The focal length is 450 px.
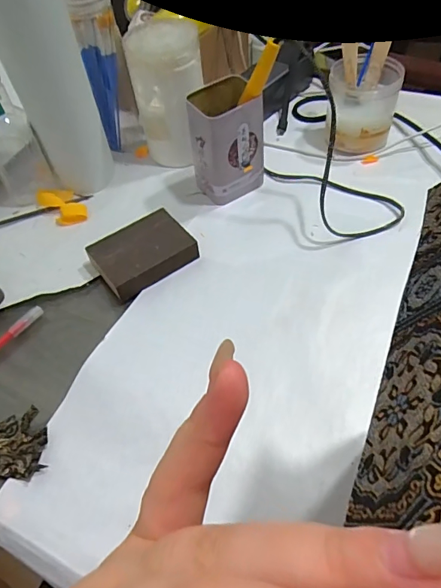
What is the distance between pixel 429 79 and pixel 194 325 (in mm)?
531

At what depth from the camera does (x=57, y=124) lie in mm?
509

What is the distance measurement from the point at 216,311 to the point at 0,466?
22.8 centimetres

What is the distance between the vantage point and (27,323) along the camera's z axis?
45.0 centimetres

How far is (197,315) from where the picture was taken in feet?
1.44

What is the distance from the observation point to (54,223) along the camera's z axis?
0.54 meters

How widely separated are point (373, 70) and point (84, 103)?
345 mm

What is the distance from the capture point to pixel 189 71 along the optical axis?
1.651ft

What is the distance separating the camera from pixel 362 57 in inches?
21.53

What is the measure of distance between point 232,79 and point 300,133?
0.477 ft

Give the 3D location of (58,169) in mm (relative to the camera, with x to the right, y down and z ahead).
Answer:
(-198, -152, 548)

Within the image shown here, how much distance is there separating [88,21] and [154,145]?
15.5 cm

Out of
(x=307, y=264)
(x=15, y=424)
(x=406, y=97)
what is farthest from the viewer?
(x=406, y=97)

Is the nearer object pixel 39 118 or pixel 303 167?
pixel 39 118

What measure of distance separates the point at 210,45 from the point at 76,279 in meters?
0.38

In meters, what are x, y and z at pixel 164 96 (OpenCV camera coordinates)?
(-0.063, -0.223, 0.506)

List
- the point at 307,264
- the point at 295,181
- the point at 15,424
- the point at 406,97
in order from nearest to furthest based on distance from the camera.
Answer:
the point at 15,424
the point at 307,264
the point at 295,181
the point at 406,97

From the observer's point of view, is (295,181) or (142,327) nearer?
(142,327)

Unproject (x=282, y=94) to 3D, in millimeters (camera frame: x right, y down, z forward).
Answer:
(87, -282, 636)

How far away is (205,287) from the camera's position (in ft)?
1.52

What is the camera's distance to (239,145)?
1.594ft

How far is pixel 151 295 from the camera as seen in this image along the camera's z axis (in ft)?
1.50

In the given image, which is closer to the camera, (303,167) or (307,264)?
(307,264)
